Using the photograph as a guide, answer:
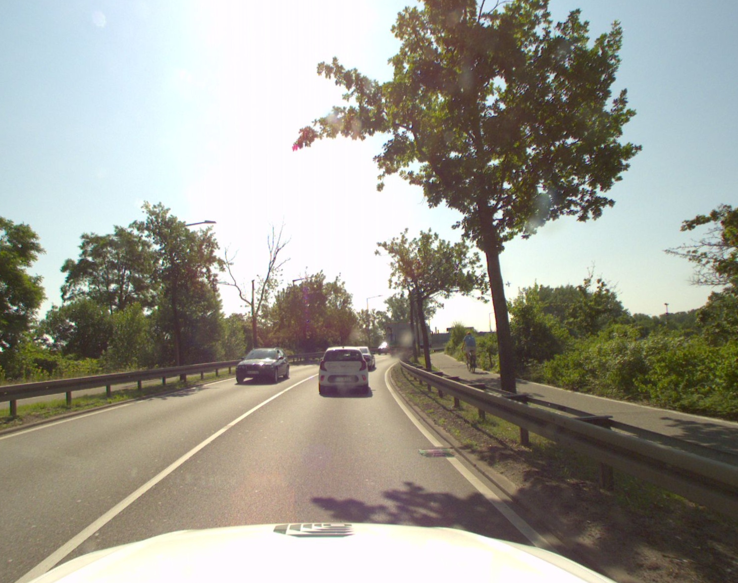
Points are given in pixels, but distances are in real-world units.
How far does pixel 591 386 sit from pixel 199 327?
28.0 meters

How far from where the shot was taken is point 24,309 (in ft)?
77.8

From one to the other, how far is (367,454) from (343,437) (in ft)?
4.47

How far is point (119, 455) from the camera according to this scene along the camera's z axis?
6061 millimetres

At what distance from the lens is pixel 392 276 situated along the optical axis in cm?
1994

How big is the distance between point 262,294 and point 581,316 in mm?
19413

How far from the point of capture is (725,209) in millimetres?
15756

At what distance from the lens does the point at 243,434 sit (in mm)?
7870

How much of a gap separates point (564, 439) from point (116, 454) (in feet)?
18.3

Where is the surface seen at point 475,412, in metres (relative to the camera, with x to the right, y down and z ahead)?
(1.84, 2.16, 8.76)

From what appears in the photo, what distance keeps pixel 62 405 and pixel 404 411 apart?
8.20 meters

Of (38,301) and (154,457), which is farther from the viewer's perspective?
(38,301)

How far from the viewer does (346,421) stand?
936 cm

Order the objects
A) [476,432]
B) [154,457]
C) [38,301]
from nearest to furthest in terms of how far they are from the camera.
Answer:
1. [154,457]
2. [476,432]
3. [38,301]

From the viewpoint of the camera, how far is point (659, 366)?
10.1 metres

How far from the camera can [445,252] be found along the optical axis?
19044 mm

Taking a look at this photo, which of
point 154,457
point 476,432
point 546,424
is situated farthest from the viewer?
point 476,432

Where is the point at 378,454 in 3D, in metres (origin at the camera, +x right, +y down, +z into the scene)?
(0.10, 2.20, 6.42)

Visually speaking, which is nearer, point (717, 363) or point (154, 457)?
point (154, 457)

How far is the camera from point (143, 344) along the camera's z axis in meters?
28.6

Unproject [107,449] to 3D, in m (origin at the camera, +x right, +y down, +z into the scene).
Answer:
(-3.89, 2.29, 6.48)

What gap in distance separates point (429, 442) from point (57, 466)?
5124 mm

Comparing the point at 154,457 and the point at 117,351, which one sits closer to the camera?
the point at 154,457
